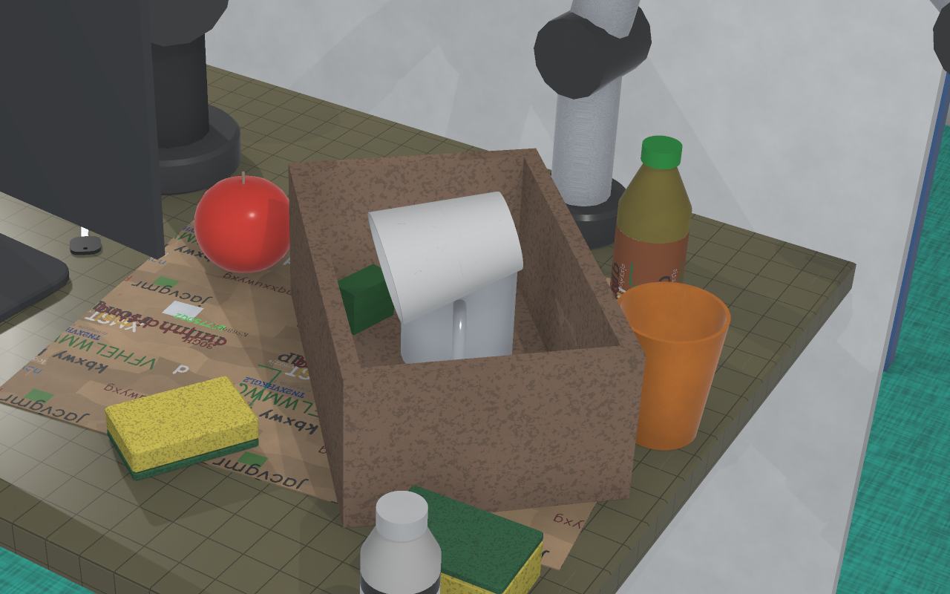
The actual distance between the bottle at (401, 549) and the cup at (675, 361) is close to 283 millimetres.
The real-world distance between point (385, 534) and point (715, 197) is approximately 781 millimetres.
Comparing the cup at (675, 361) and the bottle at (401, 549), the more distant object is the cup.
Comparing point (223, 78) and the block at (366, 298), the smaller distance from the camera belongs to the block at (366, 298).
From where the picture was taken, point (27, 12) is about 1109 millimetres away.
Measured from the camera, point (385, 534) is 940 millimetres away.
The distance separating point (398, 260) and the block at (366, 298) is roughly 167 millimetres.
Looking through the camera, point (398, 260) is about 1124 millimetres away.
